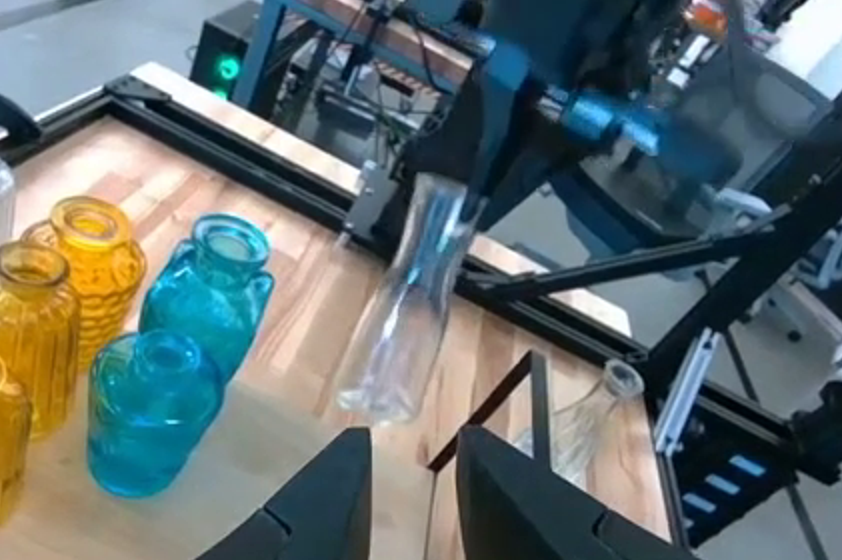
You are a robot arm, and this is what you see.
1. How should I move, left or right, to get my gripper in line with the teal-blue vase located at (211, 291)?
left
2. With respect to the gripper, is the amber vase located at (21, 321) located on the left or on the right?
left
3. How much further along its pointing direction must the tool tip go to reach the level of the teal-blue vase located at (211, 291) in millimeters?
262
4. Would the amber vase located at (21, 321) remain out ahead of the end effector after it moves 500 millimetres forward? Yes or no?
No
